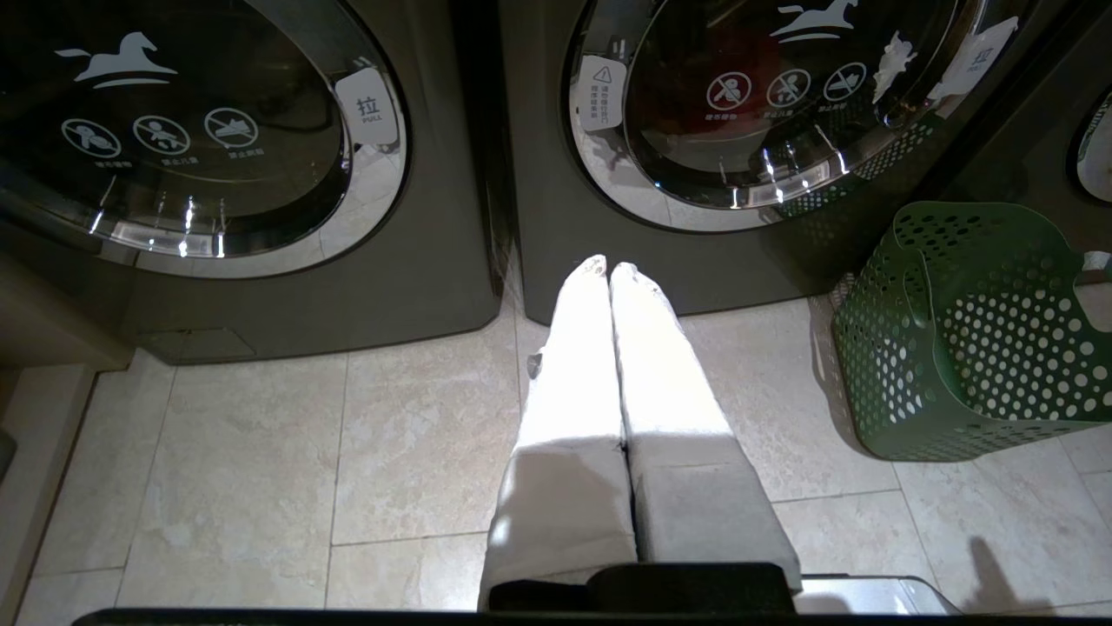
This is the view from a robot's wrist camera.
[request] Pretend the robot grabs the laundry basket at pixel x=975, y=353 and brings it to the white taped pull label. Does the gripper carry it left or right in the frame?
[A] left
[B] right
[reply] A
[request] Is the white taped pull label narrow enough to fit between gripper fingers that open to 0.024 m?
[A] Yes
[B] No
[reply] B
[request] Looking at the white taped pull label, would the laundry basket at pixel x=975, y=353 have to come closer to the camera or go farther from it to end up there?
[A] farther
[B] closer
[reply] B
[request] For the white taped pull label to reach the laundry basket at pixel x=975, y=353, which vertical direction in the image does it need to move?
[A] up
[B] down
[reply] B
